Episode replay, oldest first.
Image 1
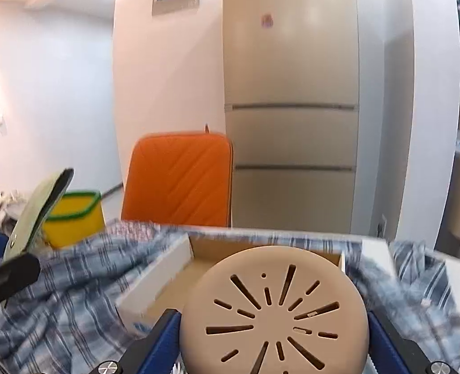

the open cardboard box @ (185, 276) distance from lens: 38.2 cm
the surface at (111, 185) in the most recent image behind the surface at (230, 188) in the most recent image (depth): 284.8 cm
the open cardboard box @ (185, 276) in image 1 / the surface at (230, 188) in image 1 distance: 25.0 cm
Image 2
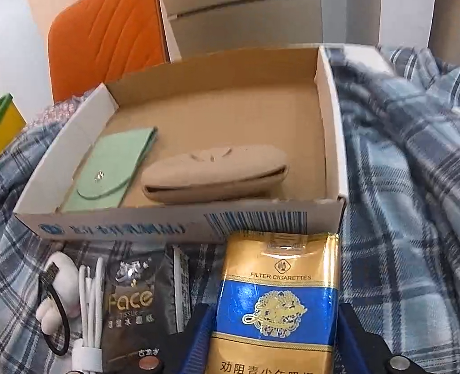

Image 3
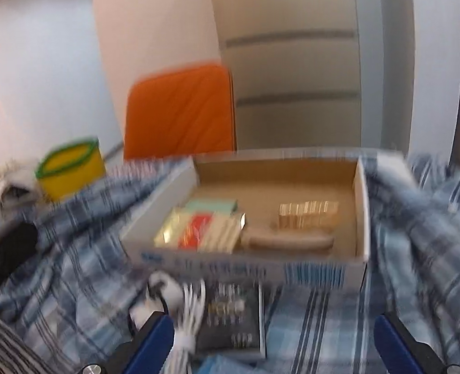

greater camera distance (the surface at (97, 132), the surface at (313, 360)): the surface at (97, 132)
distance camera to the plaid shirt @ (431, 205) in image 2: 12.5 cm
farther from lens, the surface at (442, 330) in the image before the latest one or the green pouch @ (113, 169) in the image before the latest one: the green pouch @ (113, 169) in the image before the latest one
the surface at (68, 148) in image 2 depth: 23.8 cm
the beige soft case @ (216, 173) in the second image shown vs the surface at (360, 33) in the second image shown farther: the surface at (360, 33) in the second image shown
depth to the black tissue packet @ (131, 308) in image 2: 11.8 cm
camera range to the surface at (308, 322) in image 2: 9.4 cm
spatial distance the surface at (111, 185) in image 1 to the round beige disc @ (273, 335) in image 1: 370.4 cm
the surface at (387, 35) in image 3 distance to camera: 109.8 cm
